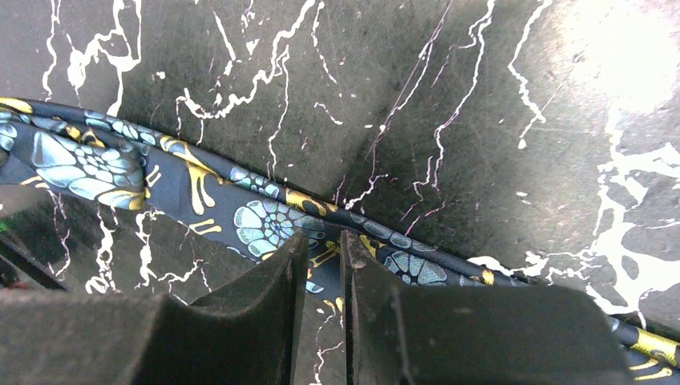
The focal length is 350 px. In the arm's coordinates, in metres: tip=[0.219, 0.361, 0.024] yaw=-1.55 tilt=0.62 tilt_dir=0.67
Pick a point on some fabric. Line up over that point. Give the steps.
Fabric: pixel (78, 152)
Where the gripper would land: (323, 235)
Offset right in the picture: about -0.112 m
Offset up in the picture: about 0.031 m
Picture right, in the arm's axes = (cos(yaw), sin(yaw)) = (cos(-1.55), sin(-1.55)) = (0.021, -1.000)
Picture up, in the arm's axes = (-sin(yaw), cos(yaw)) = (1.000, 0.021)
Move = offset right * picture right + offset up * picture up = -0.112 * (0.021, -1.000) + 0.031 * (1.000, 0.021) = (0.029, 0.113) m
Goal = tip + move = (0.219, 0.361) + (0.029, 0.113) = (0.248, 0.474) m
Distance to move = sqrt(0.029^2 + 0.113^2) = 0.117 m
Lined up before the move (within 0.02 m)? 0.117 >= 0.02, so no
